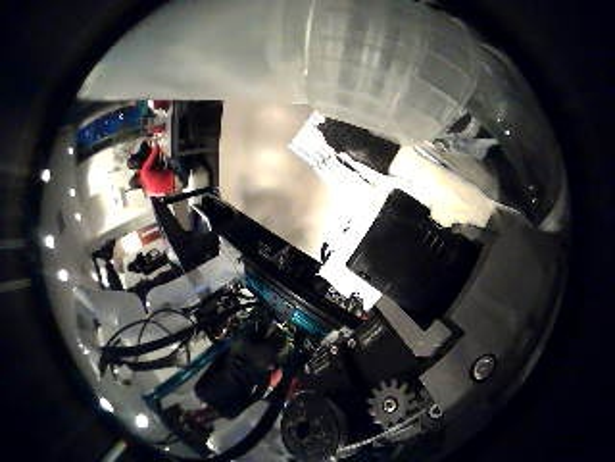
(1) What's the distance from my viewpoint to the spot at (312,199)?
Options: 296 mm | 161 mm | 88 mm
Solution: 296 mm
(2) How far away from the viewer does the spot at (308,243) sit?
Options: 217 mm | 848 mm | 342 mm | 539 mm
Solution: 342 mm
(3) What distance is the spot at (245,179) from the camera at?
Options: 732 mm | 385 mm
Solution: 385 mm
